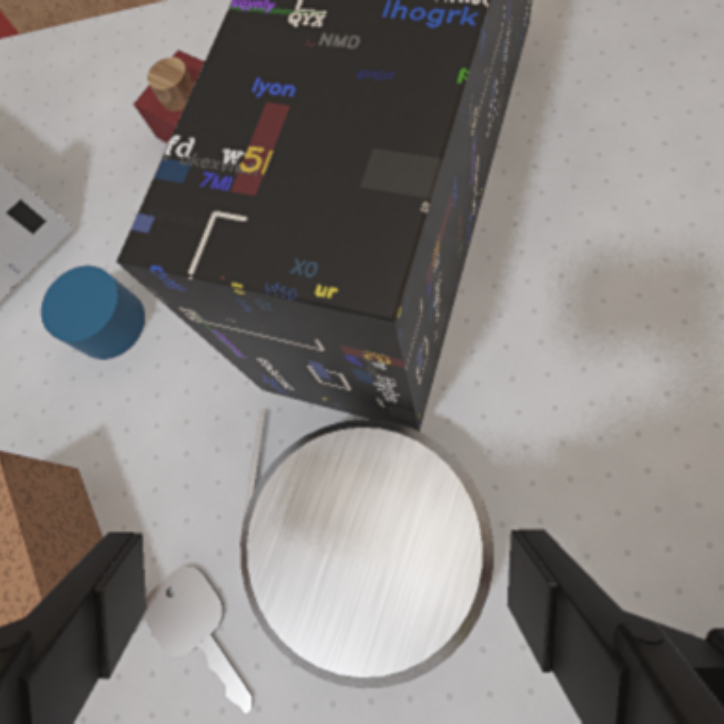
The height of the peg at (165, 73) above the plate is 0.014 metres.
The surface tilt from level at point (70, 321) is 0°.
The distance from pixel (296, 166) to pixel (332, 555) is 0.121 metres.
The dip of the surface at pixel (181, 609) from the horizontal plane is 0°.
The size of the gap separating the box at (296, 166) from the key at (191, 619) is 0.075 metres.
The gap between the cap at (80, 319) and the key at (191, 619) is 0.099 metres.
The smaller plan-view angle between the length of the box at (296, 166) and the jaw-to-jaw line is 72°.
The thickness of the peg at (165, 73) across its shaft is 0.018 metres.
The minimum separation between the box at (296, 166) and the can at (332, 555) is 0.004 metres.
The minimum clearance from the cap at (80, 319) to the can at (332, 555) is 0.098 metres.
